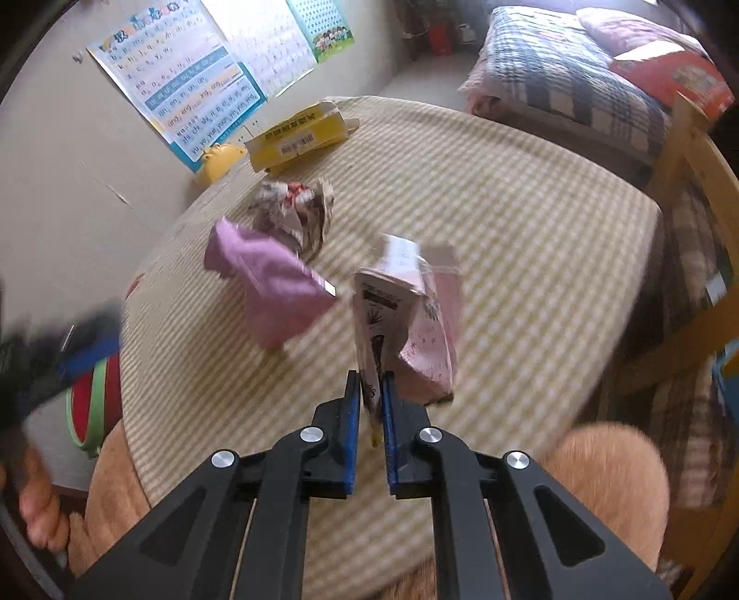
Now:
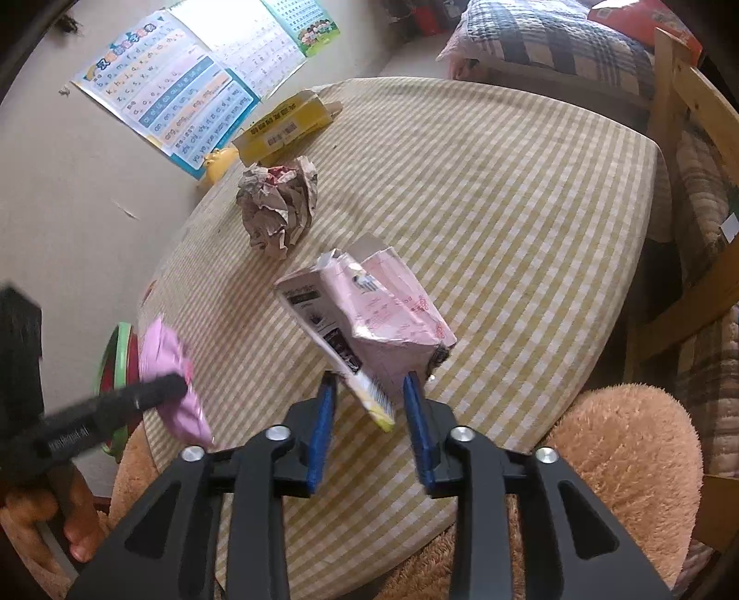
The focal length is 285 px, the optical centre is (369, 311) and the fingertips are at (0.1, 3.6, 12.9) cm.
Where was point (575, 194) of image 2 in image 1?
[582, 252]
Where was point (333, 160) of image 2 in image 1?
[348, 181]
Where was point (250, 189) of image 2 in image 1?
[267, 206]
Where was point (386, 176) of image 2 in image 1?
[404, 208]
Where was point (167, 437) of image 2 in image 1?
[150, 443]
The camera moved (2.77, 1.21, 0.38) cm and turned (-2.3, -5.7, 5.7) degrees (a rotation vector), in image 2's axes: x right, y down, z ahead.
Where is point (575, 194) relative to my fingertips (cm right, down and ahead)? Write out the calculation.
Same point in image 1: (582, 252)
Lens distortion: large, but it has little effect on this depth
Without the rotation = (582, 252) rotated by (2.3, 5.7, -5.7) degrees = (624, 210)
Parallax in x = 624 - 575 = 49 px
Pixels from centre = 624 - 369 = 255 px
Depth = (focal length * move right - pixels from centre * move ahead) / parallax = (285 * 2.77 - 255 * 0.38) / 49 = (789.45 - 96.9) / 49 = 692.55 / 49 = 14.1 cm
Right of the camera ~ 13.7 cm
Down from the camera ~ -7.8 cm
Offset = (right, down, depth) - fingertips = (13.7, -7.8, 14.1) - (0.1, 3.6, 12.9) = (13.6, -11.4, 1.2) cm
Would the fingertips close on that exact spot? no
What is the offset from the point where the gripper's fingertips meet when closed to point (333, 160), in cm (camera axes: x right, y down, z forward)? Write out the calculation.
Same point in image 1: (348, 181)
Lens distortion: large, but it has little effect on this depth
Without the rotation = (348, 181) rotated by (2.3, 5.7, -5.7) degrees = (363, 169)
Parallax in x = 363 - 333 = 30 px
Pixels from centre = 363 - 369 = -6 px
Depth = (focal length * move right - pixels from centre * move ahead) / parallax = (285 * 2.77 - (-6) * 0.38) / 30 = (789.45 - (-2.28)) / 30 = 791.73 / 30 = 26.4 cm
Right of the camera ~ -3.8 cm
Down from the camera ~ -15.6 cm
Offset = (right, down, depth) - fingertips = (-3.8, -15.6, 26.4) - (0.1, 3.6, 12.9) = (-3.9, -19.2, 13.5) cm
Would the fingertips close on that exact spot? no
